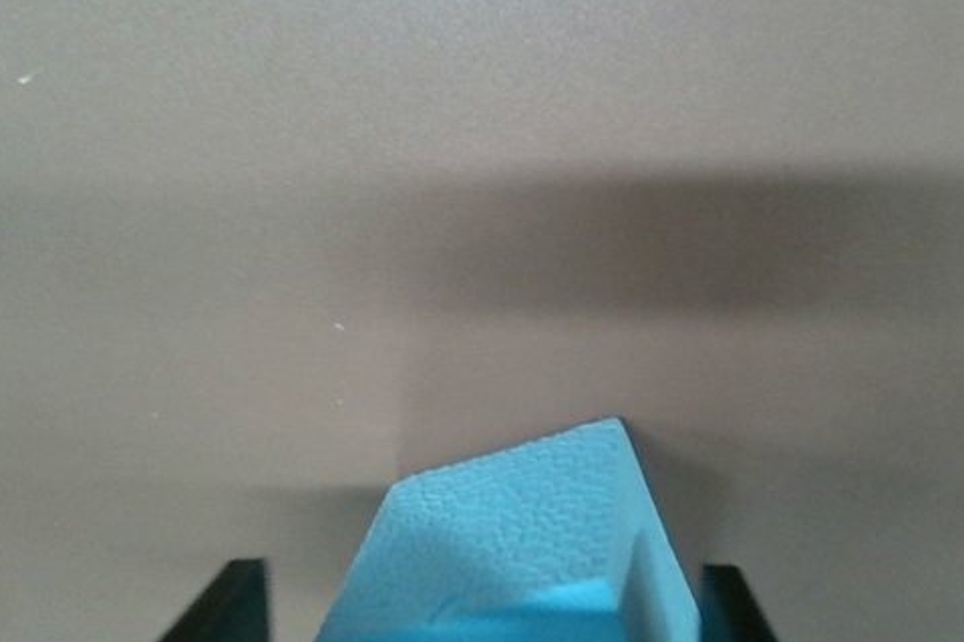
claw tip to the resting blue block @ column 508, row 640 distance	2.9 cm
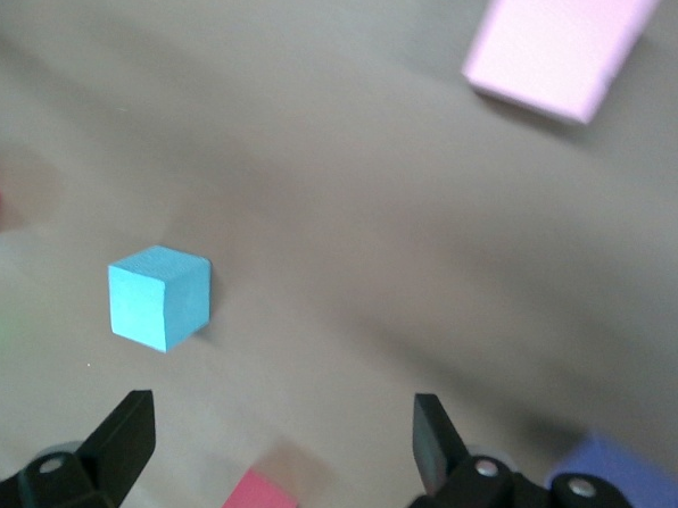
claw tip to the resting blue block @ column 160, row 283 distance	21.0 cm
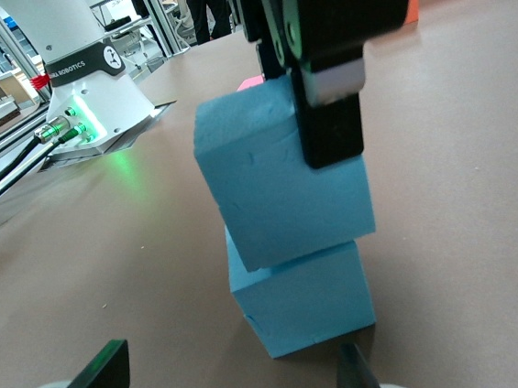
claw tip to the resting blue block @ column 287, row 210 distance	7.1 cm
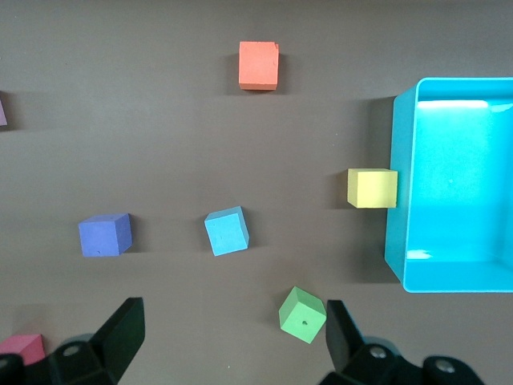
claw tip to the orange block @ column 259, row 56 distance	40.2 cm
